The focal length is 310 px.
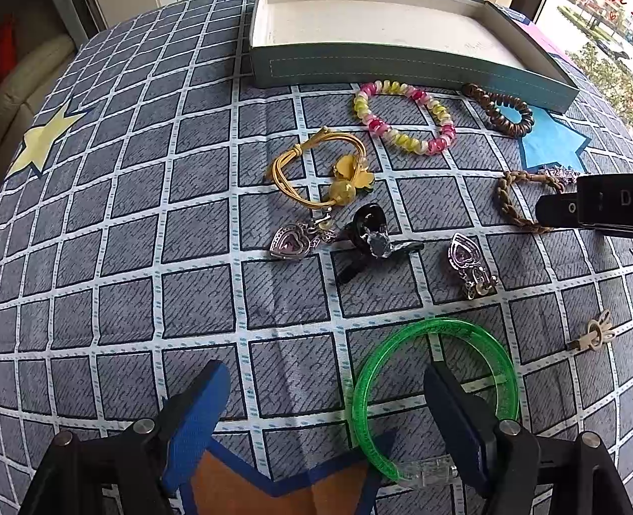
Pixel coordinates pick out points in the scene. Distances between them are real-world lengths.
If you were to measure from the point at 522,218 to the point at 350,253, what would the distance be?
10.7 centimetres

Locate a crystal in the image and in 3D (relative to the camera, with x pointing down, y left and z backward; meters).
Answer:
(371, 241), at (-0.007, -0.024, -0.131)

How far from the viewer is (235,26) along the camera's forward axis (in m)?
0.254

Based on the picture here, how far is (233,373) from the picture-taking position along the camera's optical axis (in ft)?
0.407

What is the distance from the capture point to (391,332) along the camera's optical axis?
0.130 m

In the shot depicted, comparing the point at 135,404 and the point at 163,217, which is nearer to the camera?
the point at 135,404

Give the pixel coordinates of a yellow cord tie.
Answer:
(317, 169)

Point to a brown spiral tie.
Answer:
(503, 109)

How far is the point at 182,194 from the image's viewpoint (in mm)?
163

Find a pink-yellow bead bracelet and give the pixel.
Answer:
(404, 117)

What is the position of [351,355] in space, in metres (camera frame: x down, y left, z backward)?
(0.042, -0.015, -0.127)

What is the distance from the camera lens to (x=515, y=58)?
0.236m

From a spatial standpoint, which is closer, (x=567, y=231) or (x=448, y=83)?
(x=567, y=231)

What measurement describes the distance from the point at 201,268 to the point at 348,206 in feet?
0.262

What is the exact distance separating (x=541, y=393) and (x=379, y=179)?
146mm

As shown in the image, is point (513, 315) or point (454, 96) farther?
point (454, 96)

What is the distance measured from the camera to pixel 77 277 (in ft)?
0.469

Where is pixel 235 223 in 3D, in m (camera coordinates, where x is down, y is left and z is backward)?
(-0.017, 0.041, -0.152)

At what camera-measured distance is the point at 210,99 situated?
0.197 m

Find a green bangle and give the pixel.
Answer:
(361,397)

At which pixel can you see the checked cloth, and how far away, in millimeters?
[123, 241], 152 millimeters

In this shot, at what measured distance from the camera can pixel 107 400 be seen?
0.116m

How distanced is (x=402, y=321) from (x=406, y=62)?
17.7 cm
